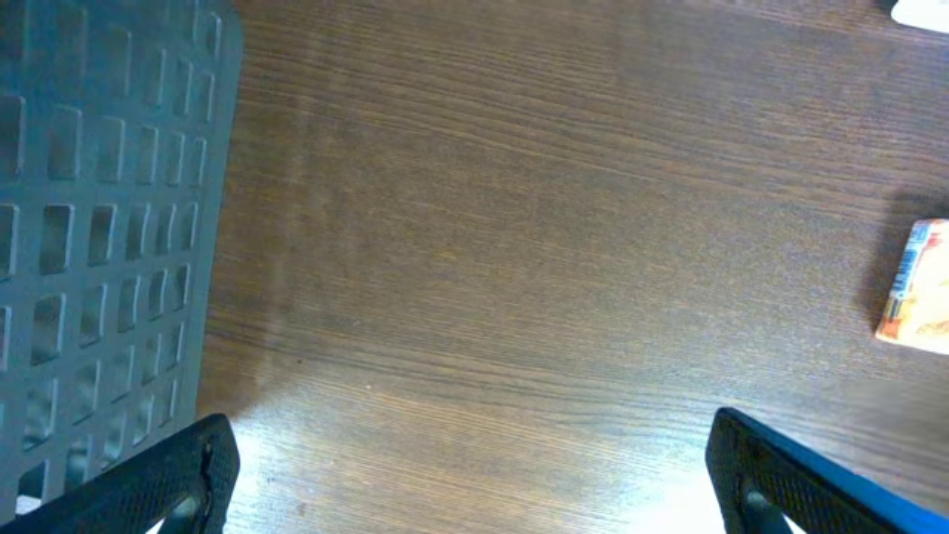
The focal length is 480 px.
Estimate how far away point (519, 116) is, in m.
0.309
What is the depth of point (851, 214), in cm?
29.9
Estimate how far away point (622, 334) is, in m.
0.318
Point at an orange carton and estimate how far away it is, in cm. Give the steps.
Pixel: (923, 282)
Edge pixels: (912, 226), (912, 346)
Apparent size = 346 - 226 = 120 px
Actual size ≈ 7.3 cm
Depth = focal length × actual size / apparent size = 480 × 7.3 / 120 = 29.2 cm
